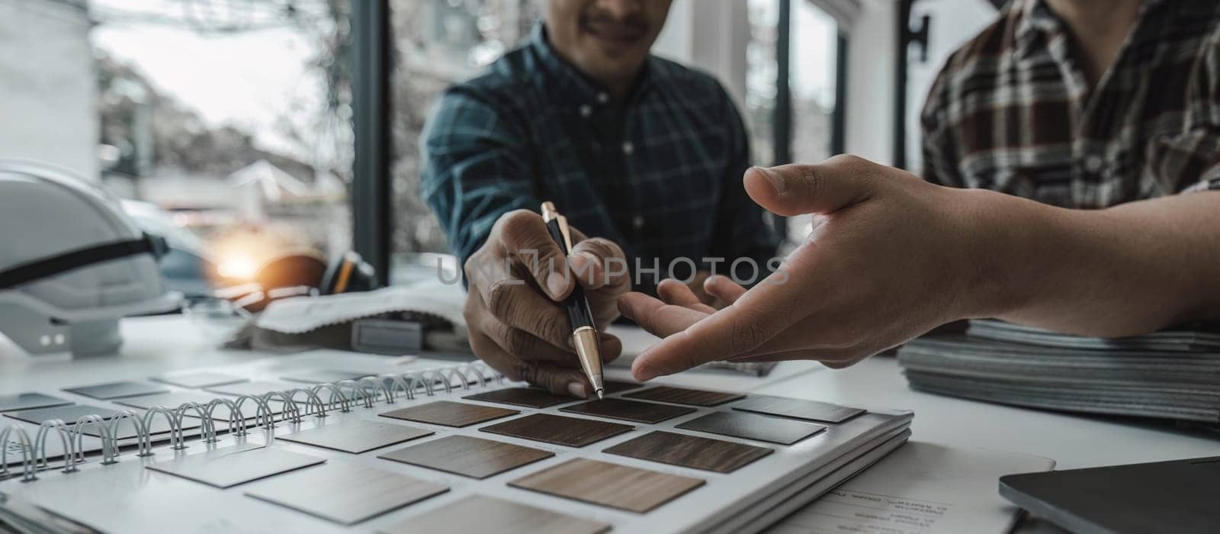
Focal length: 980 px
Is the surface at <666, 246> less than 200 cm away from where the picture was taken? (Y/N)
Y
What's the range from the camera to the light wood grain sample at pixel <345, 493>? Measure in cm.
33.6 cm
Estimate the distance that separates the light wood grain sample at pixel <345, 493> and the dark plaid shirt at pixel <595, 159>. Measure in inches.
29.9 in
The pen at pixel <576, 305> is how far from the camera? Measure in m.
0.514 m
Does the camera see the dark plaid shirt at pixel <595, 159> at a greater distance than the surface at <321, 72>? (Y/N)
N
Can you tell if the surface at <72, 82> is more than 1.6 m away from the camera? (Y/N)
N
